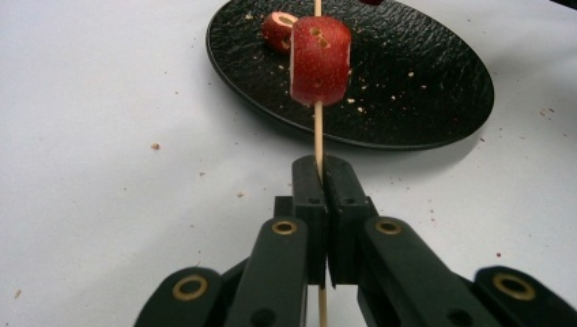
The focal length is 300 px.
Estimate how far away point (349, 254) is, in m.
0.076
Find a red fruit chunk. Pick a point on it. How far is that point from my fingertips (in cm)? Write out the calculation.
Where the fingertips would meet: pixel (314, 183), depth ≈ 11.4 cm
Red fruit chunk: pixel (321, 34), depth ≈ 8.4 cm
Ahead = object depth - fingertip depth = 8.4 - 11.4 = -3.0 cm
Right of the fingertips ≈ 0.0 cm
Down from the fingertips ≈ -4.4 cm
Straight-line distance = sqrt(ahead^2 + right^2 + down^2) = sqrt((-3.0)^2 + 0.0^2 + (-4.4)^2) = 5.3 cm
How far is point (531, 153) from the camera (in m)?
0.202
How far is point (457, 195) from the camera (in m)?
0.170
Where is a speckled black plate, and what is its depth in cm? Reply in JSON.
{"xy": [415, 105], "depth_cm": 20.0}
